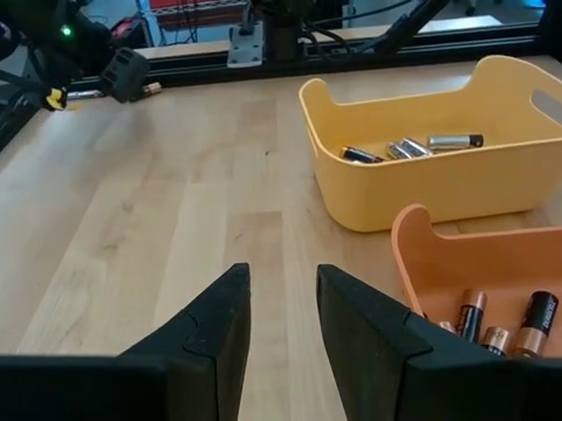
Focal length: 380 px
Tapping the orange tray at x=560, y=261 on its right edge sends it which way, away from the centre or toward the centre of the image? toward the centre
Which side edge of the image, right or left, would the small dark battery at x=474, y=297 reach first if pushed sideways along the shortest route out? right
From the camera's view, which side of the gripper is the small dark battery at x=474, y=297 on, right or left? right
